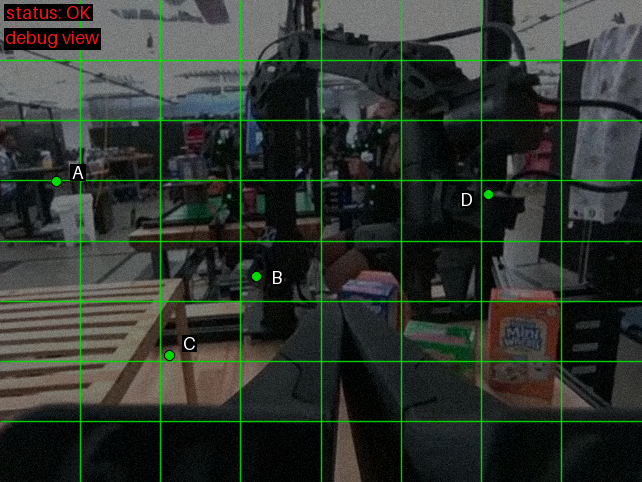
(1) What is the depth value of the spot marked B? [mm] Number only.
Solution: 740
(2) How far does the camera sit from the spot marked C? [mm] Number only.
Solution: 685
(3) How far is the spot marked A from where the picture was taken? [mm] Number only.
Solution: 4985
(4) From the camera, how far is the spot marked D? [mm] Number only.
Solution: 403
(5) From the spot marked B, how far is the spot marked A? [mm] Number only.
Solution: 5268
